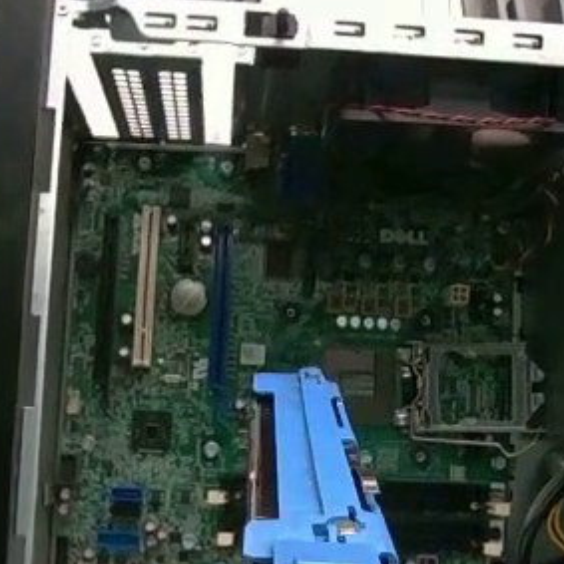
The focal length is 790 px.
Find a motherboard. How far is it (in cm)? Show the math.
Location: (220, 274)
Edge pixels: (67, 366), (528, 390)
Size in the image = √((528 − 67)² + (390 − 366)²) = 462 px
True size ≈ 24.3 cm
Depth = focal length × true size ÷ size in the image = 790 × 24.3 ÷ 462 = 41.6 cm
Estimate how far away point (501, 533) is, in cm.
41.5
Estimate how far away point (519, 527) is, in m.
0.428
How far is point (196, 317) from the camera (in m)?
0.425
